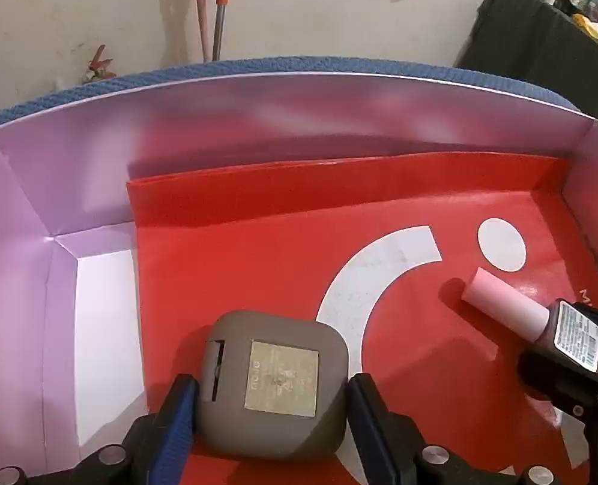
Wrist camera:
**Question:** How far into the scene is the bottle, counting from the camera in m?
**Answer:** about 0.136 m

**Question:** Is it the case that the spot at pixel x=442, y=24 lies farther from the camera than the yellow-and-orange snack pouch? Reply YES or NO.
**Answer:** I can't find the yellow-and-orange snack pouch in this picture.

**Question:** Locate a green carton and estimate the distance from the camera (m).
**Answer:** I can't find the green carton in this picture.

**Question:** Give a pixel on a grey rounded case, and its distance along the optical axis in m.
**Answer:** x=269, y=383, 0.103 m

